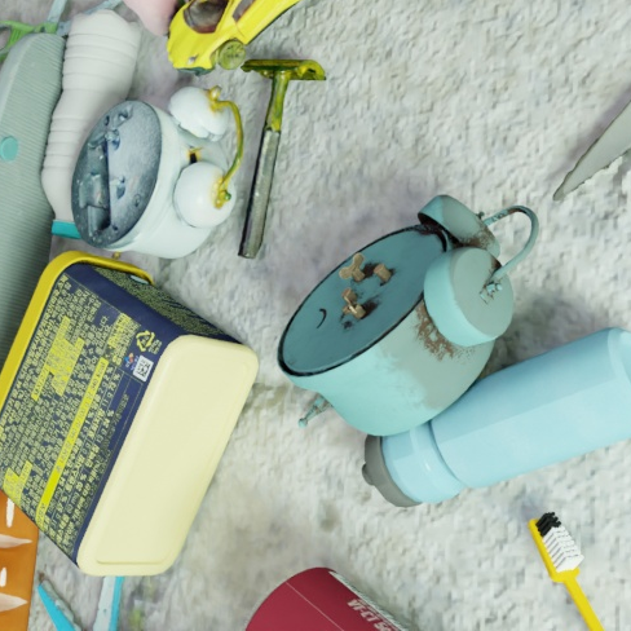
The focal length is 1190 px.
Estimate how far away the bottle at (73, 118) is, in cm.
71.3
